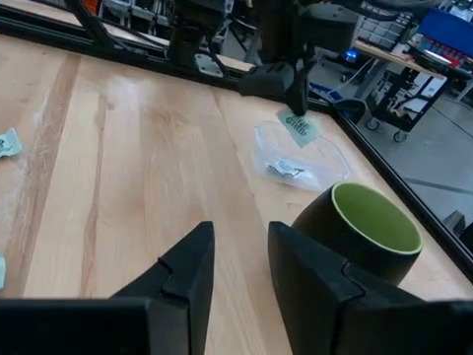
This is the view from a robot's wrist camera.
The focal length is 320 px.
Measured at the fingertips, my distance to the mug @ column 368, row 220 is 244 millimeters.
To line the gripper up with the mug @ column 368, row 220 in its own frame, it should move 143 millimeters right and 89 millimeters down.
